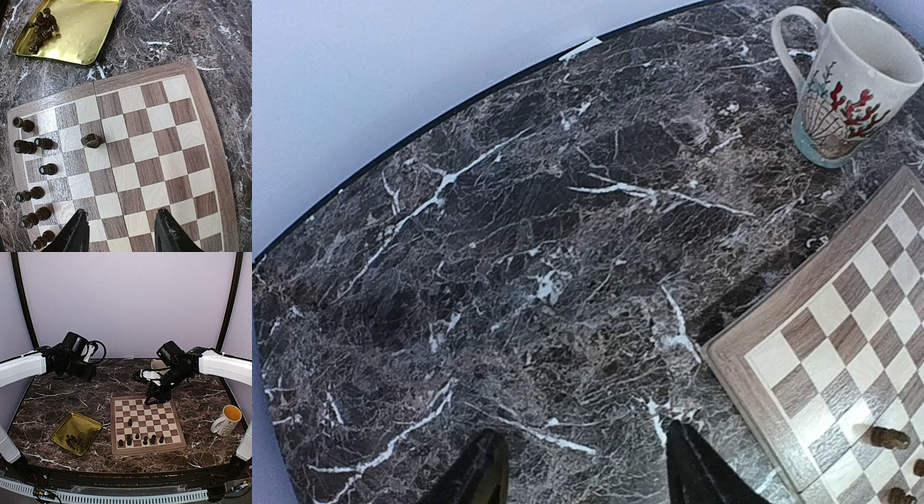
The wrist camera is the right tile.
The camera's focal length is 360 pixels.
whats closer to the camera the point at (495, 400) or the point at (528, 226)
Going with the point at (495, 400).
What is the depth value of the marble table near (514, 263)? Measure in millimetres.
Roughly 315 millimeters.
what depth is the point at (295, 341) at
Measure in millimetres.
Looks like 328 millimeters.
